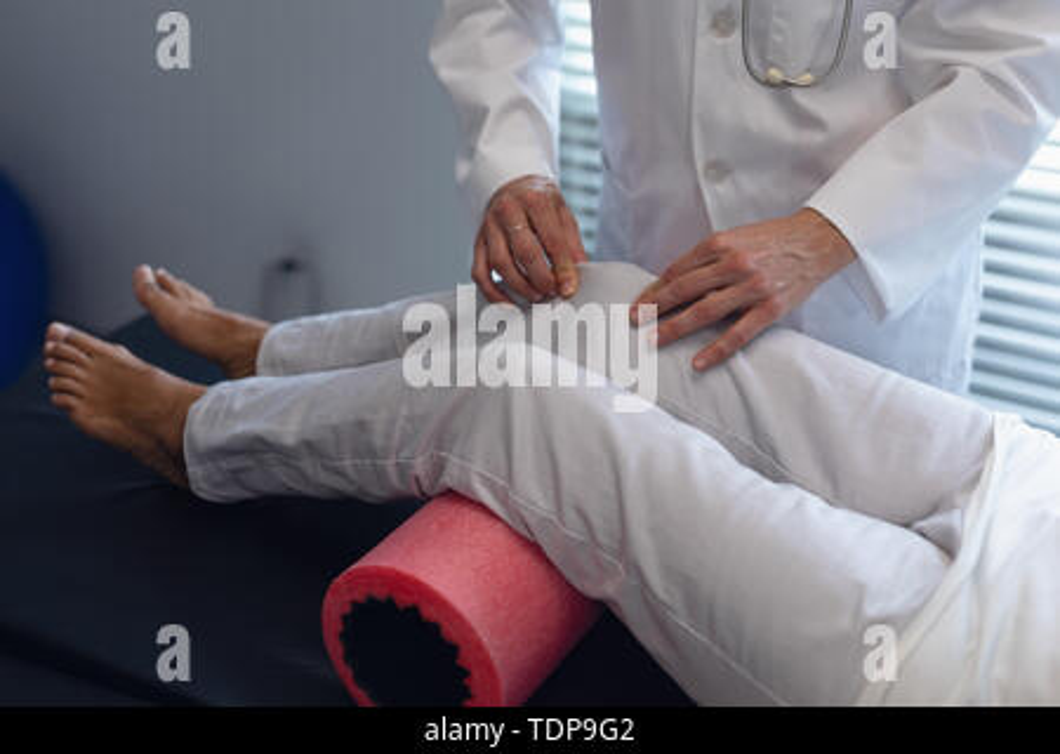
Prompt: As seen in the photo, which lies farther from the camera: point column 85, row 587 or the white trousers?
A. point column 85, row 587
B. the white trousers
Response: A. point column 85, row 587

Prompt: Range to the pink foam roller?
A. 0.8 m
B. 1.5 m
Response: B. 1.5 m

Prompt: Relative to the camera, is point column 870, row 415 nearer than point column 498, row 156?
A. No
B. Yes
Response: B. Yes

Prompt: Give me the range from the camera to point column 783, row 356.
A. 0.2 m
B. 1.7 m
C. 0.3 m
D. 0.8 m
Response: B. 1.7 m

